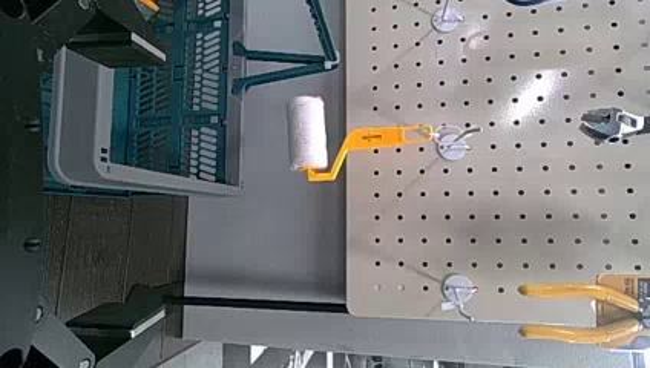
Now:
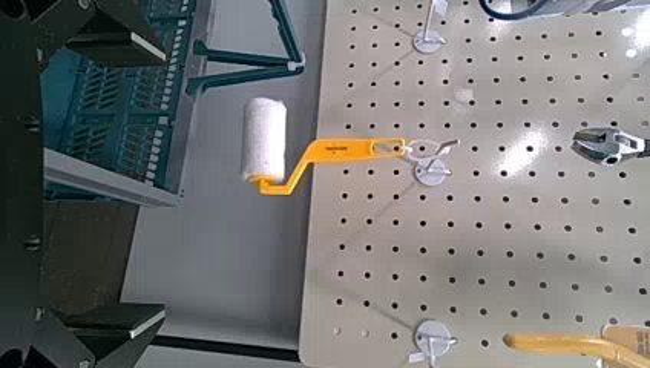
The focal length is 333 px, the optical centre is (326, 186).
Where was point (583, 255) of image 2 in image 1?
[586, 214]
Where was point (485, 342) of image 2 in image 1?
[501, 289]
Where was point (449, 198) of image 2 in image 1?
[469, 170]
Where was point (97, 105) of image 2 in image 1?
[153, 108]
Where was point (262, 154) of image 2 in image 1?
[309, 147]
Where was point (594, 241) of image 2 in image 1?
[596, 201]
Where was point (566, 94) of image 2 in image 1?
[577, 66]
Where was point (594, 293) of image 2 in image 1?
[593, 245]
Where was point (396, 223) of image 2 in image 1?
[423, 194]
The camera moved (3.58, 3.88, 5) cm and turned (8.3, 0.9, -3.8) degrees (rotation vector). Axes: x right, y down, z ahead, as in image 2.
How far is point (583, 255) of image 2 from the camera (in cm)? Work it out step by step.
In image 1: (586, 214)
Lens distortion: small
With the camera's turn undone = (586, 214) rotated by (-8.3, -0.9, 3.8) degrees = (580, 280)
Parallax in y = 280 - 255 = 25 px
Pixels from centre = 280 - 186 = 94 px
Depth = (focal length · move down - pixels from centre · move ahead) / parallax = (333 · 3.88 - 94 · 5) / 25 = (1292.04 - 470) / 25 = 822.04 / 25 = 32.9 cm
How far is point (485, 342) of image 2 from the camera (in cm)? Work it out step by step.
In image 1: (501, 289)
Lens distortion: small
With the camera's turn undone = (501, 289) rotated by (-8.3, -0.9, 3.8) degrees = (496, 356)
Parallax in y = 356 - 342 = 14 px
Pixels from centre = 356 - 186 = 170 px
Depth = (focal length · move down - pixels from centre · move ahead) / parallax = (333 · 3.88 - 170 · 5) / 14 = (1292.04 - 850) / 14 = 442.04 / 14 = 31.6 cm
